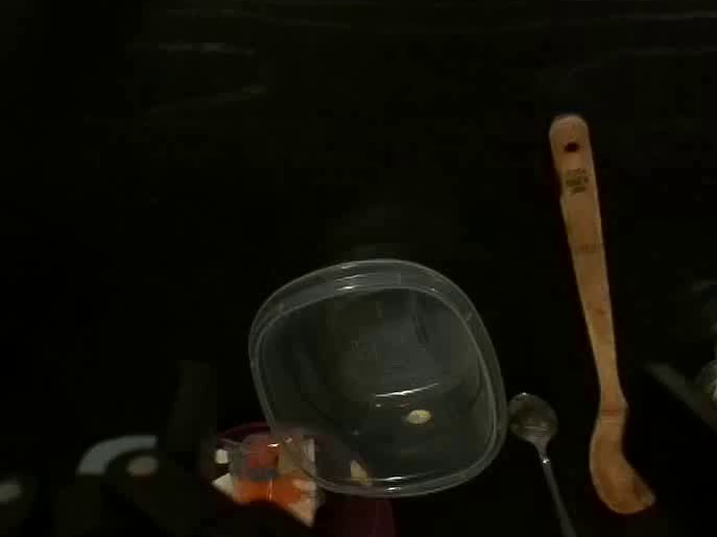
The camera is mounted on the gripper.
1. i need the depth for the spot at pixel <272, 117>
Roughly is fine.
About 0.52 meters from the camera.
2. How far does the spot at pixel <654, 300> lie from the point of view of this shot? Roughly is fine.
That's 0.53 meters.
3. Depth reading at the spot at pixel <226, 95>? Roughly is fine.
Somewhere near 0.52 meters.
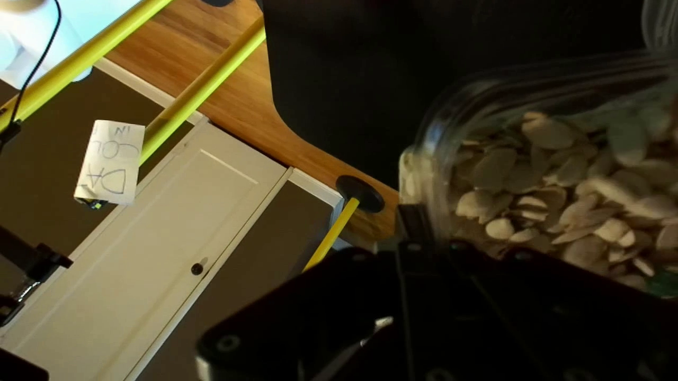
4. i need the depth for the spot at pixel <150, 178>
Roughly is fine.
About 4.40 meters from the camera.
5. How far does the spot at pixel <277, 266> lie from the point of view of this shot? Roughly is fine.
That's 4.18 meters.
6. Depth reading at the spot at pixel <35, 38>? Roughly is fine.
Somewhere near 2.35 meters.
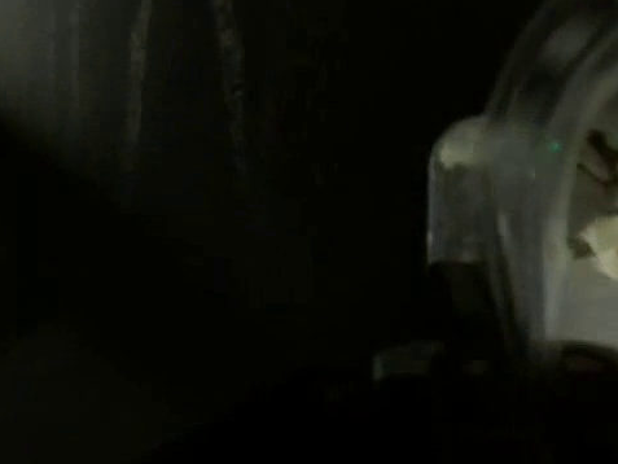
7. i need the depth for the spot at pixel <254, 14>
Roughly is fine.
About 0.34 meters from the camera.
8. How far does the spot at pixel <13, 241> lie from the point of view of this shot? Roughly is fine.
That's 0.39 meters.
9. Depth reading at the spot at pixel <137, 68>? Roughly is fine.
Somewhere near 0.35 meters.
